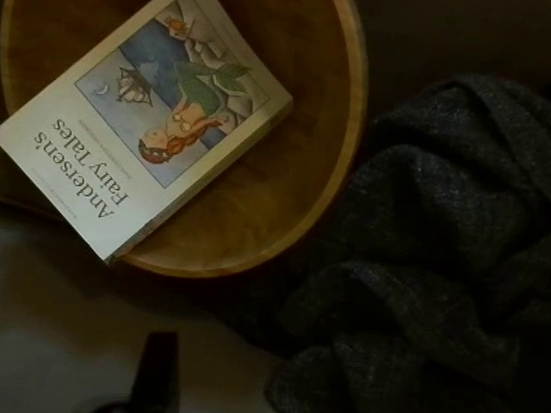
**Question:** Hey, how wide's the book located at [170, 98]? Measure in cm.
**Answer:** around 12.9 cm

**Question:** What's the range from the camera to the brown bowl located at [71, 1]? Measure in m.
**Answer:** around 0.477 m

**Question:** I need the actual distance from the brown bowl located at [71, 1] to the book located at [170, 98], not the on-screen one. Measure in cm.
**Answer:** around 10.6 cm

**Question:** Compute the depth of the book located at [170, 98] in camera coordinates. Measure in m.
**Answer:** around 0.474 m

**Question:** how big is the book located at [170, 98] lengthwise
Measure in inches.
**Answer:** around 7.3 in

